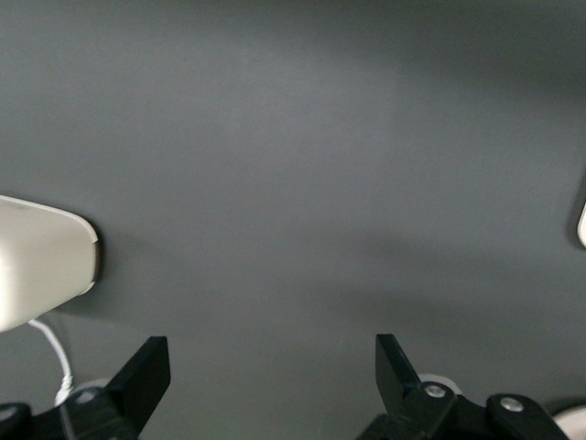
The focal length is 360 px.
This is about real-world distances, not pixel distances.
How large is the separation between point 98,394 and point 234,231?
43.0cm

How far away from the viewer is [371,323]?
21.19 inches

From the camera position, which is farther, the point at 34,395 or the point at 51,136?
the point at 34,395

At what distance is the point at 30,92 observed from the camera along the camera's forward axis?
1.744 feet

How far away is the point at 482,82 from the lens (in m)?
0.451

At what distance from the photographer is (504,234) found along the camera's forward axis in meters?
0.486

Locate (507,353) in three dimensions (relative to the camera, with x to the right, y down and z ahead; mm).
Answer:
(314, 192, 521)

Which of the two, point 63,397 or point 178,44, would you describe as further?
point 63,397

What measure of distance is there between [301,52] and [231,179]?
0.650 ft

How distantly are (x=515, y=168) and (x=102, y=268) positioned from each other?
25.00 inches

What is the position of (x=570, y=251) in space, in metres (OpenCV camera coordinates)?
(0.375, 0.038, 0.480)

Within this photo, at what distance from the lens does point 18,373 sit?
645 millimetres

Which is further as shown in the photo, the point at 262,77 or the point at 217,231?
the point at 217,231

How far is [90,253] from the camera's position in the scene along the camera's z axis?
54.0 centimetres

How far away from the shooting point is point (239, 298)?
55.8cm

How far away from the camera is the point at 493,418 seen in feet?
0.311

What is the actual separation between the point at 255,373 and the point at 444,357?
29.8 centimetres

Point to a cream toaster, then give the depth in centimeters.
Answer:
[37, 271], 44.8 centimeters
